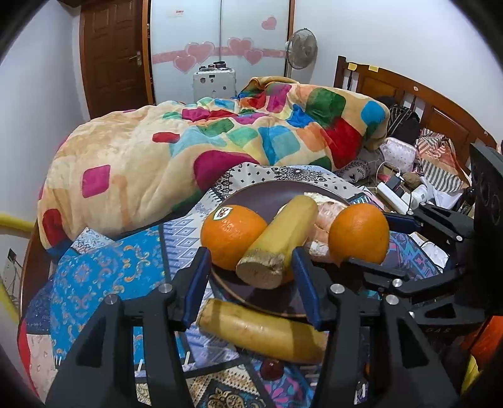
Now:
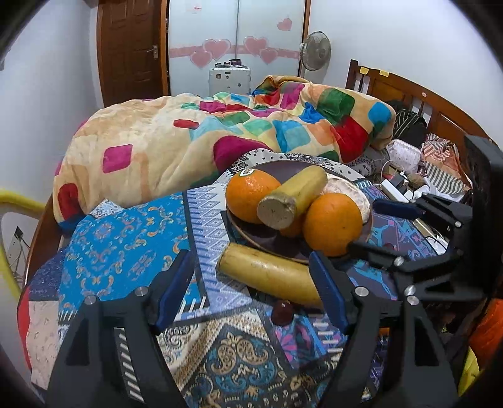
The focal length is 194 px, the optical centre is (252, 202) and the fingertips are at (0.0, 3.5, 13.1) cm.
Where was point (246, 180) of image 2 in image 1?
[221, 226]
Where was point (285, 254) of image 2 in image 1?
[273, 308]
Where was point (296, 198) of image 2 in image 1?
[283, 254]
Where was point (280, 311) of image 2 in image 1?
[269, 370]
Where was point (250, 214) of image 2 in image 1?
[228, 265]
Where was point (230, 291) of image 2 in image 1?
[215, 346]
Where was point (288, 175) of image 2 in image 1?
[275, 208]
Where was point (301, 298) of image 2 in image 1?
[290, 357]
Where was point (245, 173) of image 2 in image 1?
[220, 215]
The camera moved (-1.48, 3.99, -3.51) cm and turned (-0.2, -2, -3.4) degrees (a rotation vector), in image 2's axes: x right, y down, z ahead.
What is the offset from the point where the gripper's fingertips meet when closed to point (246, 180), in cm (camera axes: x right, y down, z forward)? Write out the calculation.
Same point in image 1: (221, 226)
Lens distortion: small
Without the rotation = (221, 226) rotated by (0.2, 2, 3.4) degrees = (227, 224)
Disparity in y = 224 - 180 = 44 px
Pixels from centre = 224 - 202 = 22 px
Depth = (focal length * move down - pixels from centre * move ahead) / disparity = (194 * 3.99 - 22 * (-3.51)) / 44 = (774.06 - (-77.22)) / 44 = 851.28 / 44 = 19.3 cm
Right of the camera = (x - centre x) * depth / focal length = (246 - 252) * 19.3 / 194 = -0.6 cm
Down from the camera = (y - centre y) * depth / focal length = (180 - 202) * 19.3 / 194 = -2.2 cm
Offset = (right, down, depth) - fingertips = (-0.6, -2.2, 19.3) - (0.0, 3.5, 13.1) = (-0.6, -5.7, 6.2) cm
If I closed now, would that point be between the fingertips? no
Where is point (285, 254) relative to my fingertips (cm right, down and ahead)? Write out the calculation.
Same point in image 1: (273, 308)
Lens distortion: too large to triangulate
Estimated depth ≈ 18.1 cm
Right of the camera ≈ 3.2 cm
Down from the camera ≈ 5.1 cm
Offset = (right, down, depth) - fingertips = (3.2, 5.1, 18.1) - (0.0, 3.5, 13.1) = (3.2, 1.6, 5.0) cm
If I closed now, would that point be between the fingertips? no
